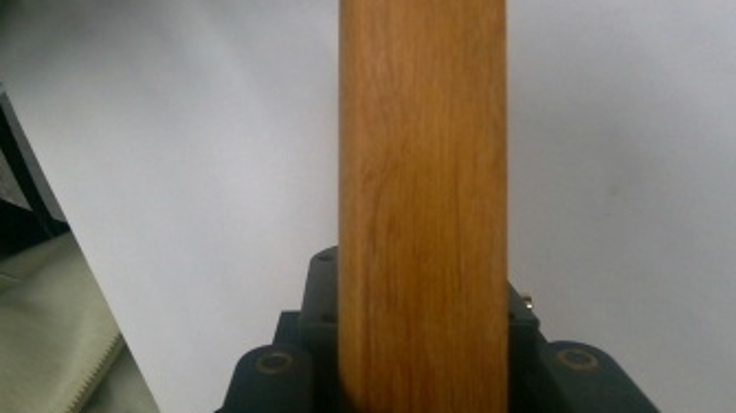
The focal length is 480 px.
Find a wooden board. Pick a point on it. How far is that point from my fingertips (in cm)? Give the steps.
Where the fingertips would meet: at (392, 284), depth ~ 11.2 cm
Wooden board: at (422, 34), depth ~ 7.0 cm
Ahead = object depth - fingertip depth = 7.0 - 11.2 = -4.2 cm
Right of the fingertips ~ 0.1 cm
Down from the fingertips ~ -4.0 cm
Total distance = sqrt(ahead**2 + right**2 + down**2) = sqrt((-4.2)**2 + 0.1**2 + (-4.0)**2) = 5.8 cm
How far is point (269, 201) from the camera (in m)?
0.20
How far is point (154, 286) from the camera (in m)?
0.21
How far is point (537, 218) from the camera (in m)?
0.17
